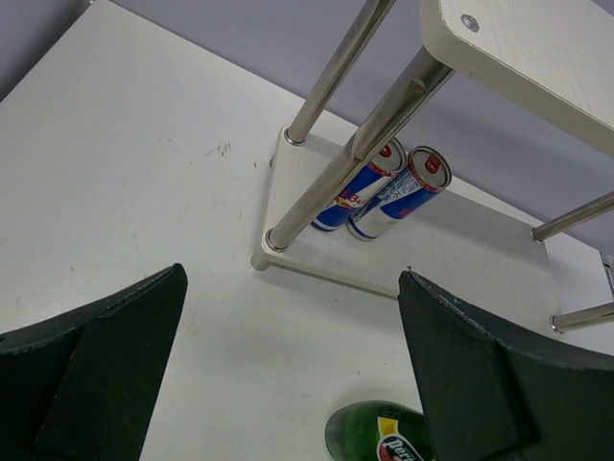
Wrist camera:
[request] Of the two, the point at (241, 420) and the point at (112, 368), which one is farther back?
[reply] point at (241, 420)
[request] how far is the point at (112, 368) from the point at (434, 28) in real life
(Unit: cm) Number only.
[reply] 21.0
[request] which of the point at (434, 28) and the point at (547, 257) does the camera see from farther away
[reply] point at (547, 257)
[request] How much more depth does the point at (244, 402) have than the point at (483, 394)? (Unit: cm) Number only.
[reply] 31.6
